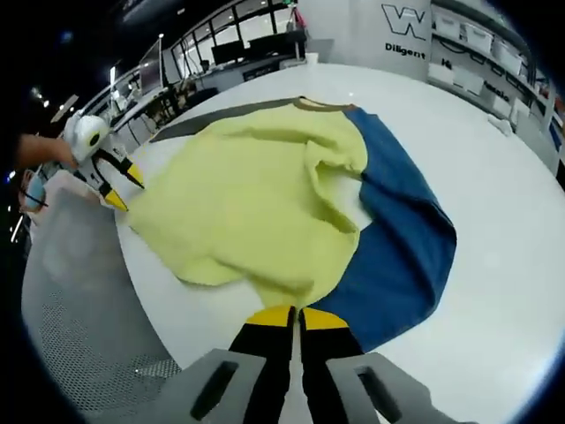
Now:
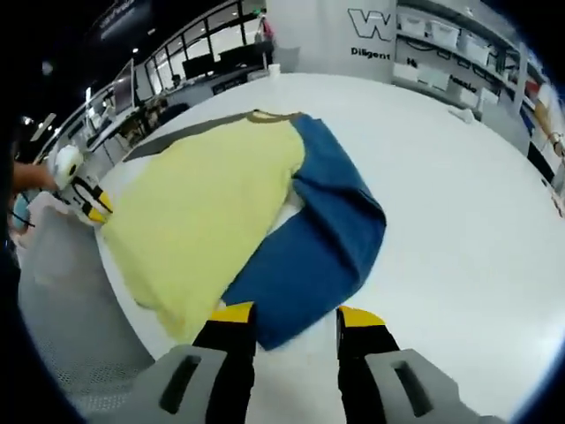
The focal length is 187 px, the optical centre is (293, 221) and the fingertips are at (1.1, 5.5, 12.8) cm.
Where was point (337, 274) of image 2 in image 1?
[412, 295]
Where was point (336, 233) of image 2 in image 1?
[412, 250]
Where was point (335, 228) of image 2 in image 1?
[411, 244]
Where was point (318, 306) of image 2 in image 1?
[392, 326]
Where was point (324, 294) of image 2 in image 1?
[399, 315]
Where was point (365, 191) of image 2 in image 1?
[437, 204]
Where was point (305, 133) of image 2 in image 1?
[363, 128]
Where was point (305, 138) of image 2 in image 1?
[363, 133]
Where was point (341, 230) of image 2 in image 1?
[417, 247]
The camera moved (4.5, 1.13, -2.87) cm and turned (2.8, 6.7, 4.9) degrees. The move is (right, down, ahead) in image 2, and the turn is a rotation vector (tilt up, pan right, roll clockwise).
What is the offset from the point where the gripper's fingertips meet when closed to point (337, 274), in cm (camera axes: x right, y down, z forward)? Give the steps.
In image 1: (412, 295)
Lens distortion: too large to triangulate
Depth by eye ≈ 15.1 cm
Right of the camera ≈ 3.7 cm
Down from the camera ≈ 4.5 cm
Offset = (right, down, depth) - fingertips = (3.7, 4.5, 15.1) - (1.1, 5.5, 12.8) = (2.6, -1.0, 2.3) cm
Between the fingers? no
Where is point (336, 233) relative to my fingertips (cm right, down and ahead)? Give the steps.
In image 1: (412, 250)
Lens distortion: too large to triangulate
Depth by eye ≈ 16.7 cm
Right of the camera ≈ 4.0 cm
Down from the camera ≈ 1.1 cm
Offset = (right, down, depth) - fingertips = (4.0, 1.1, 16.7) - (1.1, 5.5, 12.8) = (2.9, -4.4, 3.9) cm
Between the fingers? no
